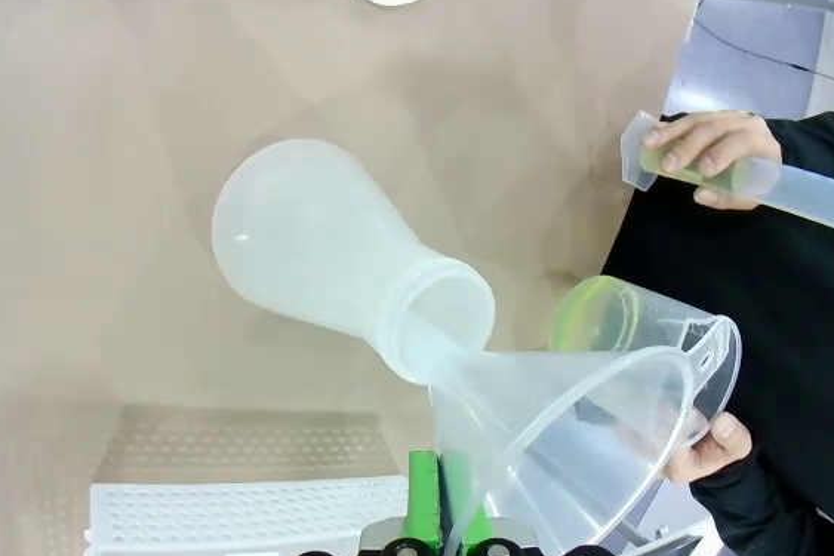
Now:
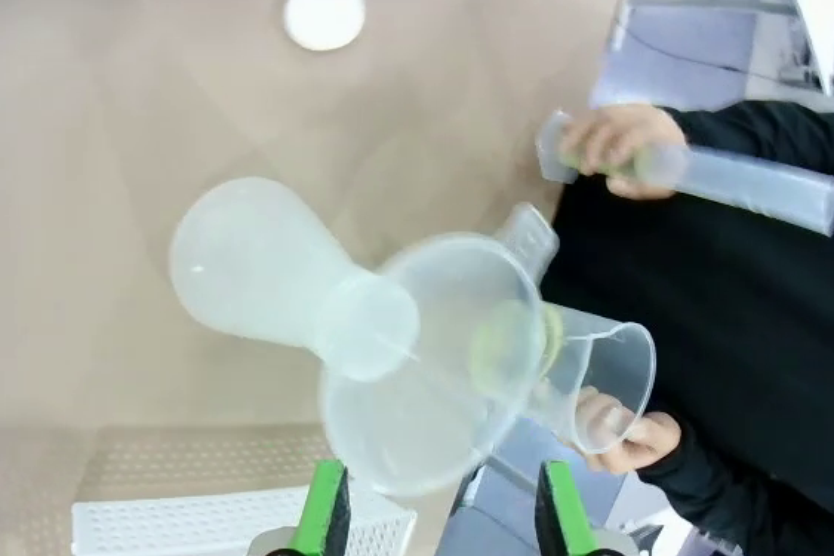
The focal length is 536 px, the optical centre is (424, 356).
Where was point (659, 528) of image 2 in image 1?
[697, 540]
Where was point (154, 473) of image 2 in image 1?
[182, 457]
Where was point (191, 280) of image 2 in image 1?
[232, 251]
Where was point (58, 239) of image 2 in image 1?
[85, 199]
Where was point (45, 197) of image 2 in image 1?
[72, 153]
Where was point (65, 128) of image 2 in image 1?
[98, 77]
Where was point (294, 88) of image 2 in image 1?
[357, 45]
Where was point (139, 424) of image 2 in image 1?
[168, 405]
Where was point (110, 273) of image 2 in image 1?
[142, 239]
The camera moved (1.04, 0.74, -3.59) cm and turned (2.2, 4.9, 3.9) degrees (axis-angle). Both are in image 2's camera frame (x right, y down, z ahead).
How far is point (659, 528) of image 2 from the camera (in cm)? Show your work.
In image 1: (697, 540)
Lens distortion: too large to triangulate
Depth ≈ 125.8 cm
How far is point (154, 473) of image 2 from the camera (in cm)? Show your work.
In image 1: (182, 457)
Lens distortion: too large to triangulate
Depth ≈ 35.8 cm
